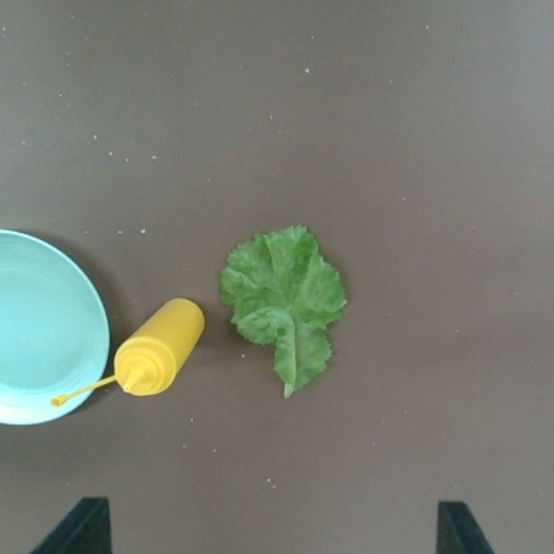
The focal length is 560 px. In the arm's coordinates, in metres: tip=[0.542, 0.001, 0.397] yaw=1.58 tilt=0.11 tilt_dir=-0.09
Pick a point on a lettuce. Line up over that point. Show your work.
Lettuce: at (284, 300)
Where the gripper would land: (304, 286)
Gap right in the picture: about -0.020 m
Gap up in the picture: about -0.014 m
Picture right, in the arm's axes = (cos(yaw), sin(yaw)) = (cos(1.58), sin(1.58)) = (-0.009, 1.000)
Picture up, in the arm's axes = (-sin(yaw), cos(yaw)) = (-1.000, -0.009)
Move = gap right * picture right + gap up * picture up = -0.020 * (-0.009, 1.000) + (-0.014) * (-1.000, -0.009) = (0.014, -0.020) m
New position = tip + move = (0.542, 0.001) + (0.014, -0.020) = (0.556, -0.019) m
Length of the move = sqrt(0.014^2 + (-0.020)^2) = 0.024 m
Lined up already (within 0.02 m)? 0.024 >= 0.02, so no
